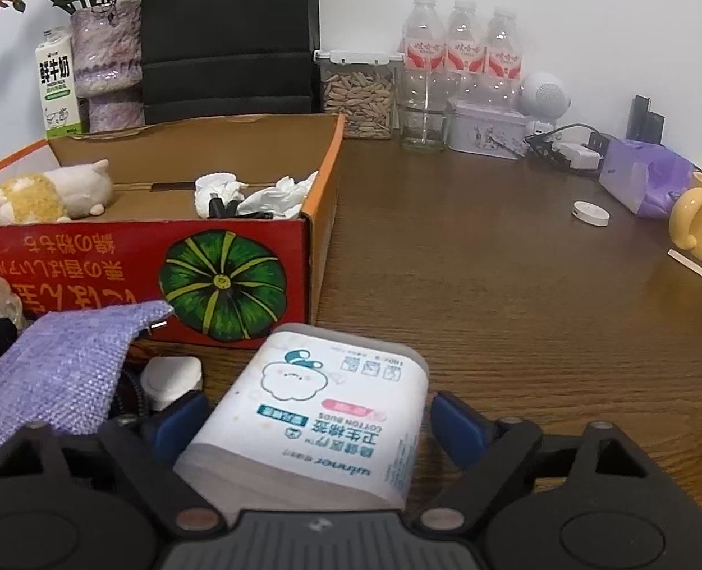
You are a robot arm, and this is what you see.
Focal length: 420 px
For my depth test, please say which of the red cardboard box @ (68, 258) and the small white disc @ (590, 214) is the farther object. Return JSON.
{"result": "small white disc"}
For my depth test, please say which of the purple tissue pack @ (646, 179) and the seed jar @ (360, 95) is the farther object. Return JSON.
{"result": "seed jar"}
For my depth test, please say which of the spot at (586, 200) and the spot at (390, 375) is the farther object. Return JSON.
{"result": "spot at (586, 200)"}
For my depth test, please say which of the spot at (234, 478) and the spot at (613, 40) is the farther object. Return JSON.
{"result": "spot at (613, 40)"}
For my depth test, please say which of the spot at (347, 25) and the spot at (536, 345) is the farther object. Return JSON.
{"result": "spot at (347, 25)"}
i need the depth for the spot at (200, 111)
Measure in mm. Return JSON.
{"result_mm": 545}
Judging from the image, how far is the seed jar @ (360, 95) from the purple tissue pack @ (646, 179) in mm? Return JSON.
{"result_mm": 386}
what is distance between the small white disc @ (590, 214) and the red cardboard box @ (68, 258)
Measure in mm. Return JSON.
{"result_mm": 430}
